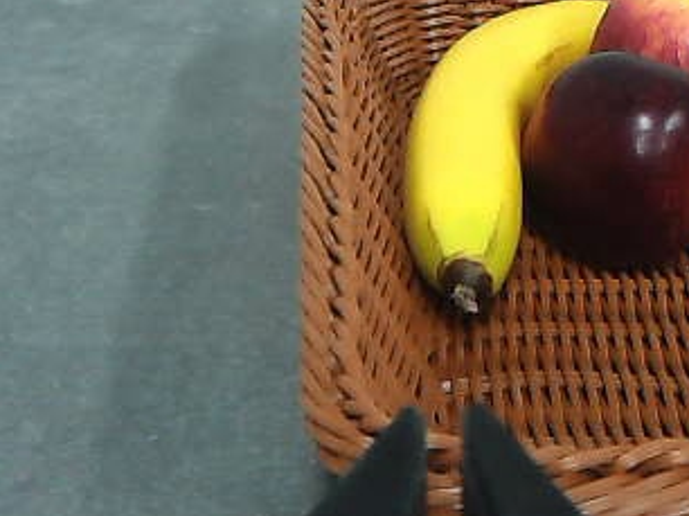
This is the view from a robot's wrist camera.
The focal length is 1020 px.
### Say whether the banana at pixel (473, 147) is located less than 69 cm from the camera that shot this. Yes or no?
Yes

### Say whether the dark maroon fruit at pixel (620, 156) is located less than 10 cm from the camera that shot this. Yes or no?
No

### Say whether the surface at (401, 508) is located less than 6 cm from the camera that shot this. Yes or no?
No

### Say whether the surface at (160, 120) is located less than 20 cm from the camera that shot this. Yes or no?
No

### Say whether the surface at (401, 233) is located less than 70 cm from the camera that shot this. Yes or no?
Yes

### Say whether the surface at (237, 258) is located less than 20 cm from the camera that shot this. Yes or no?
No

